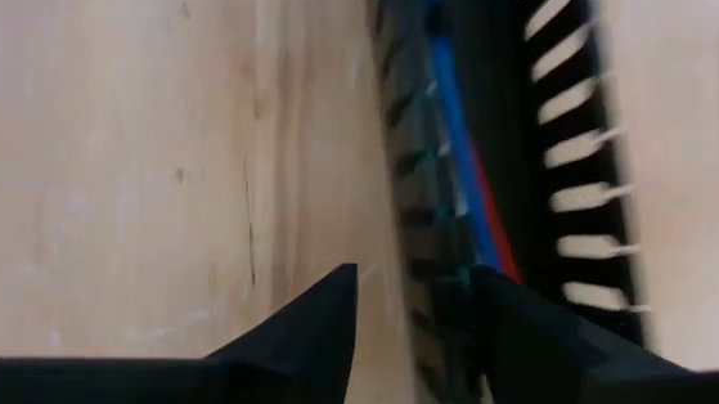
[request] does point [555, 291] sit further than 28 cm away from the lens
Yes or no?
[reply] no
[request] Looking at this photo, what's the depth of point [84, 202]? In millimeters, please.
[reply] 131 mm
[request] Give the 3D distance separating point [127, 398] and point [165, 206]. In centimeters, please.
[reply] 10.7 cm
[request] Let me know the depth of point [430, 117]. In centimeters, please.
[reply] 10.5 cm
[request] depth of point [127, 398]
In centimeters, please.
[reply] 3.5 cm
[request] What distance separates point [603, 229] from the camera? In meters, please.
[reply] 0.109 m
